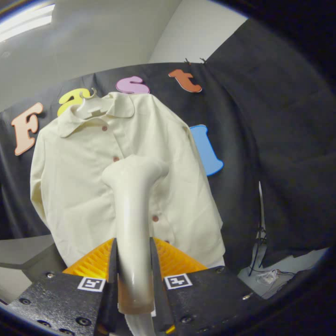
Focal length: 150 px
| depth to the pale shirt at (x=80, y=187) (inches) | 12.0 |
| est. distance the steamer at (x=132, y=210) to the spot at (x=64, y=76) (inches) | 99.2 |
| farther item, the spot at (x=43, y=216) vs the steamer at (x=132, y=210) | spot at (x=43, y=216) |
